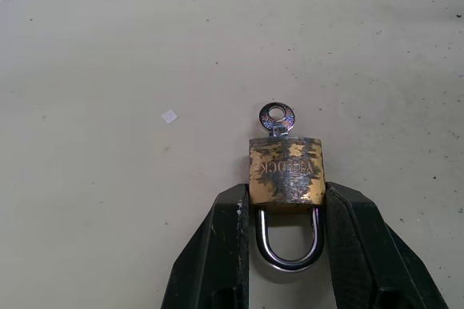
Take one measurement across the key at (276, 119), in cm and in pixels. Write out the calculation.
True size ≈ 1.3 cm
Opposite edges: (259, 119), (294, 119)
Size in pixels = 294 − 259 = 35 px
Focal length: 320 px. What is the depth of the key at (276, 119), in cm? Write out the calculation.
Depth = focal length × true size / size in pixels = 320 × 1.3 / 35 = 11.9 cm
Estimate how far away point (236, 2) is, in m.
0.146
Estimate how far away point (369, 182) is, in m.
0.105
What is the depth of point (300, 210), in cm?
10.0
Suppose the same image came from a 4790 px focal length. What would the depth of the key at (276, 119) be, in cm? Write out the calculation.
Depth = focal length × true size / size in pixels = 4790 × 1.3 / 35 = 177.9 cm
